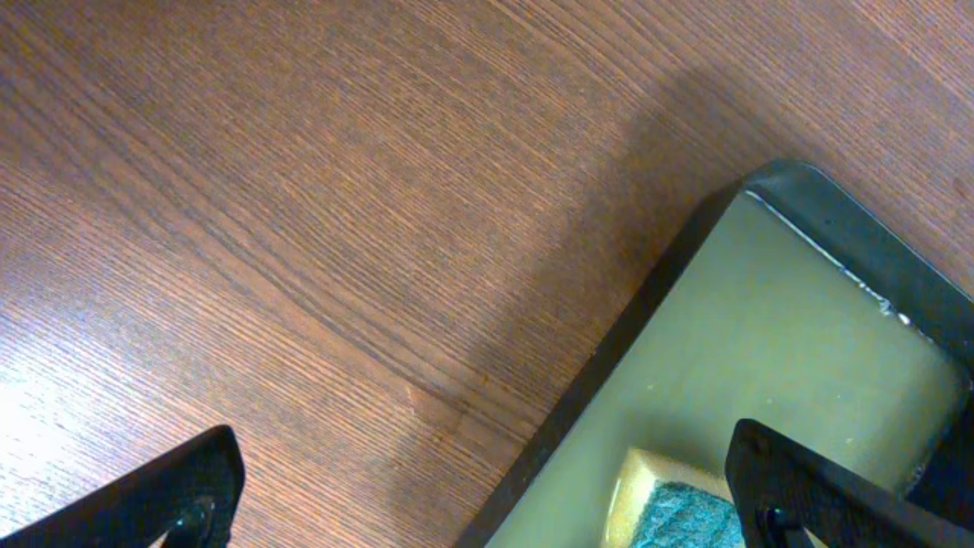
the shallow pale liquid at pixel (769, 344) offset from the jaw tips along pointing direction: 5.2 inches.
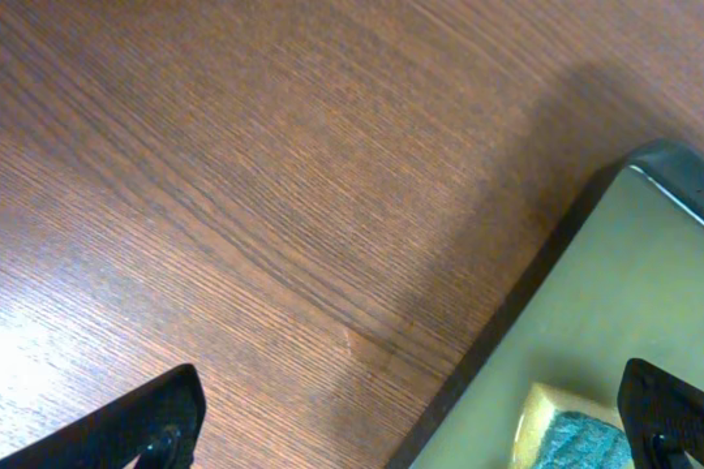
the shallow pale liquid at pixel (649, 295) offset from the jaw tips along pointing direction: 5.3 inches.
